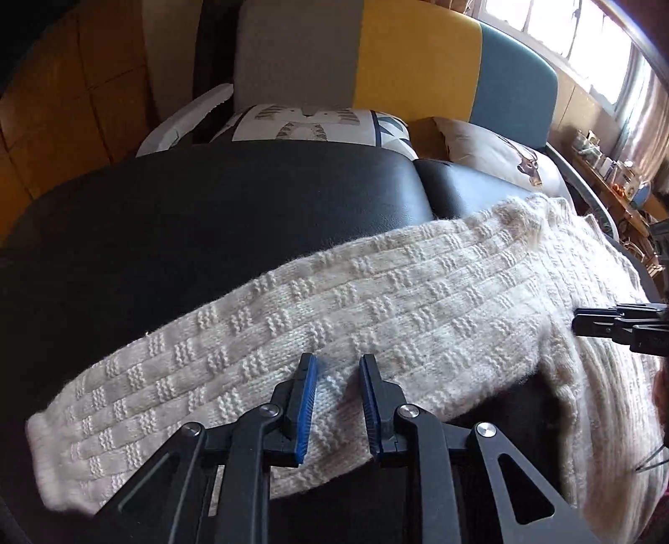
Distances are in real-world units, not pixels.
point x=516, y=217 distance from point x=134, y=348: 337 millimeters
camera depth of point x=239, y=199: 235 millimeters
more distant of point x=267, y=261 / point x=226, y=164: Point x=226, y=164
